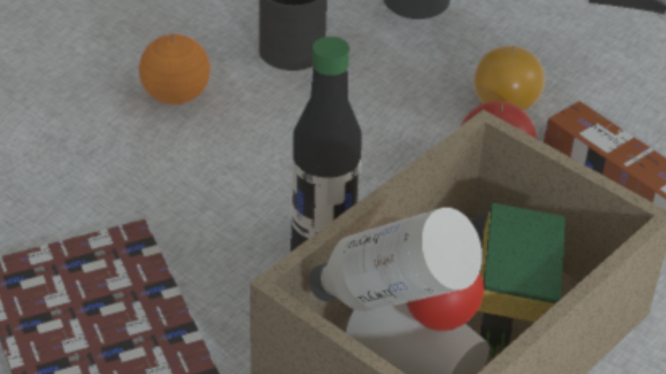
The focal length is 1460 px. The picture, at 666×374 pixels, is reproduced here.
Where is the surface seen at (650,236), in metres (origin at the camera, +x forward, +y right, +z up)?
(1.203, 0.259, -0.040)

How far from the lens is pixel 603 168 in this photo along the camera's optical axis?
1.411 m

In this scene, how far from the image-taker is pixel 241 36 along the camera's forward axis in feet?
5.220

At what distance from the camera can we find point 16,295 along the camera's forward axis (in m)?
1.278

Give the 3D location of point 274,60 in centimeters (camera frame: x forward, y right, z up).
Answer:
(154.4, -6.1, 13.4)

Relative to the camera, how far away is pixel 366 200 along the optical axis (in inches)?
48.16

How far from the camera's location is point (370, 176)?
56.18 inches

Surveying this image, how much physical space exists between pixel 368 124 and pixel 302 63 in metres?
0.112

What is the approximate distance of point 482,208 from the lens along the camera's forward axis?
4.482ft

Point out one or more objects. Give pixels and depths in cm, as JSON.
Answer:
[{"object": "bottle", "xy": [400, 261], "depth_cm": 107.5}, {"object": "mug", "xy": [291, 23], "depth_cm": 150.7}]

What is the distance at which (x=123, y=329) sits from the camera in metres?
1.253

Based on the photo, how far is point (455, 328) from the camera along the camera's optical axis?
1.156m
